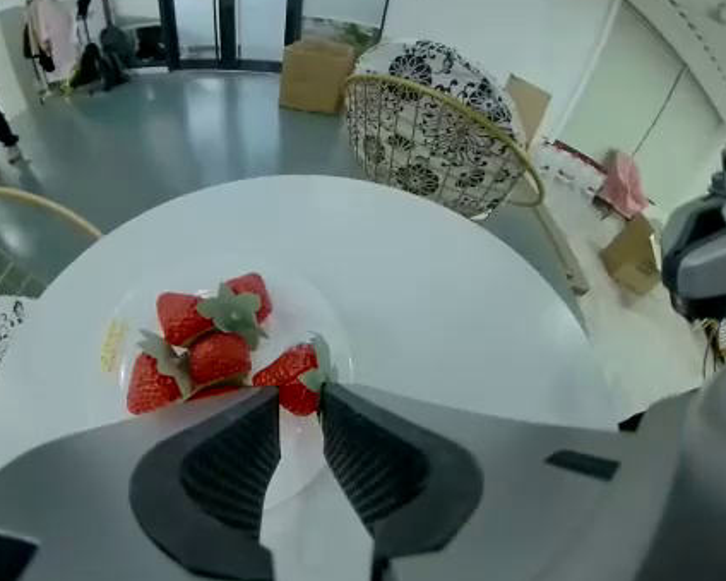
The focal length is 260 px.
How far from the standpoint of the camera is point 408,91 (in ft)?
1.21

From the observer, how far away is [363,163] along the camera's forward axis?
24.38 inches

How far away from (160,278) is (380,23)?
3413mm

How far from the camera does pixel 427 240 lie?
0.791 feet

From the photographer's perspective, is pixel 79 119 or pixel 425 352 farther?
pixel 79 119

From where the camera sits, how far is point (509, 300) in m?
0.23

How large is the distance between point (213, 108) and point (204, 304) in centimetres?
262.3

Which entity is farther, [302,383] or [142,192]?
[142,192]

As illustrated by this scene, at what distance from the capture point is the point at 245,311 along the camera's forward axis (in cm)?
12.4

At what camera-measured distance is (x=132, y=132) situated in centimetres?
135.0

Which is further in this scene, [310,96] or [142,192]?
[310,96]

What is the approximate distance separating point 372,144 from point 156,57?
13.171ft

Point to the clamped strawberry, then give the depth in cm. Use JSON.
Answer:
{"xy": [295, 377], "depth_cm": 11.5}

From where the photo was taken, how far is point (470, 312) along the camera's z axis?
0.680 ft

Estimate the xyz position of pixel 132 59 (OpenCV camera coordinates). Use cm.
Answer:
(-290.0, -311.0, 174.1)

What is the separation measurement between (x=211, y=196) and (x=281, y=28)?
11.234ft

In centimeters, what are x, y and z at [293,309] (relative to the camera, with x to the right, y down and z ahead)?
(-4.2, 1.2, 15.7)

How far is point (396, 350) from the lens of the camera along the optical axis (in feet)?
0.56
